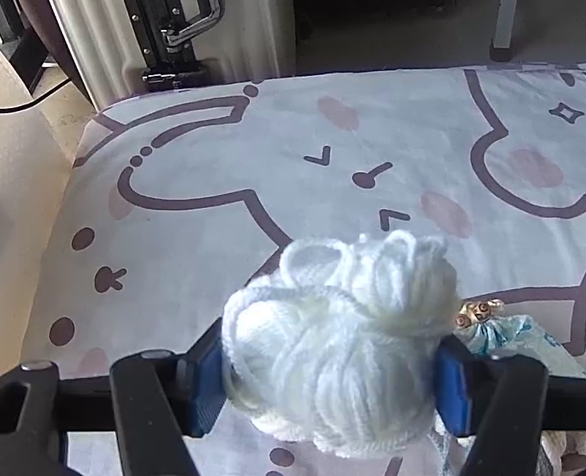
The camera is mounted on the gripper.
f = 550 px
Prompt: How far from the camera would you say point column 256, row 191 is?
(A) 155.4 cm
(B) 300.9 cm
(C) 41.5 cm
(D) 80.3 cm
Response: (C)

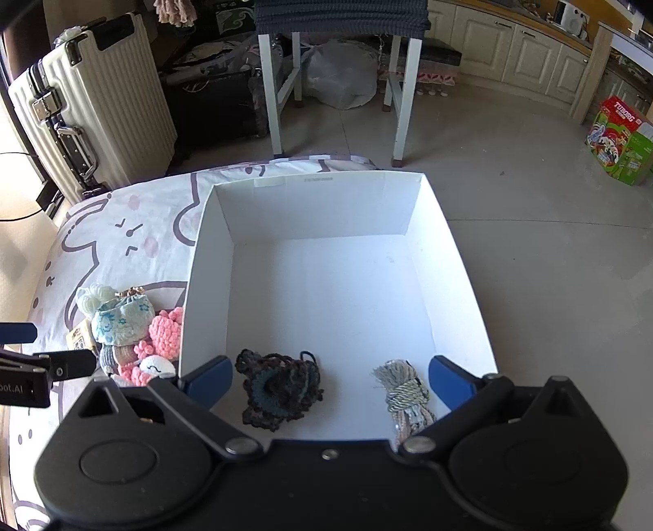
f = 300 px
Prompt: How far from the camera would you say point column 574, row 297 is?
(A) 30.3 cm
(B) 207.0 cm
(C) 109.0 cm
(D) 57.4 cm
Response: (D)

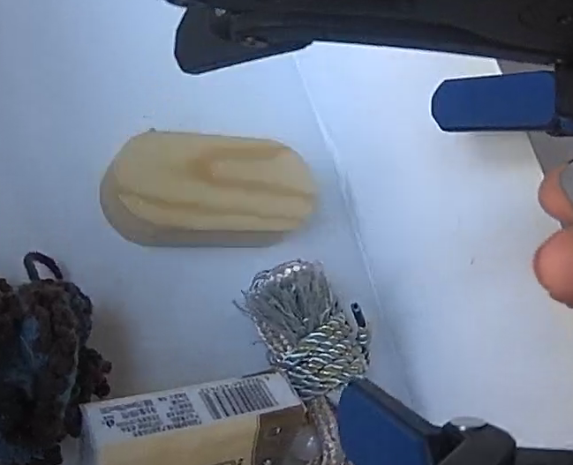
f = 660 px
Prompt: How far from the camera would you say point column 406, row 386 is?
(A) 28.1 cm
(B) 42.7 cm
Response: (A)

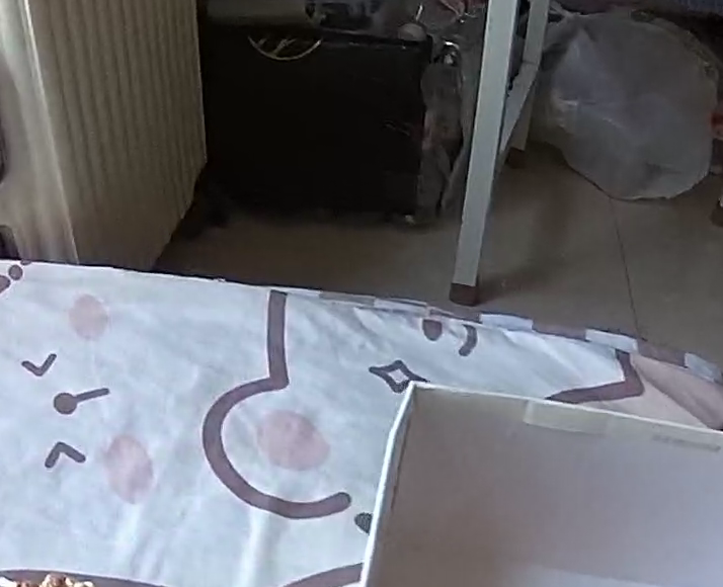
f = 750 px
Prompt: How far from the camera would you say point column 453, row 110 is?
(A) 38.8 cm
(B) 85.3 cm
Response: (B)

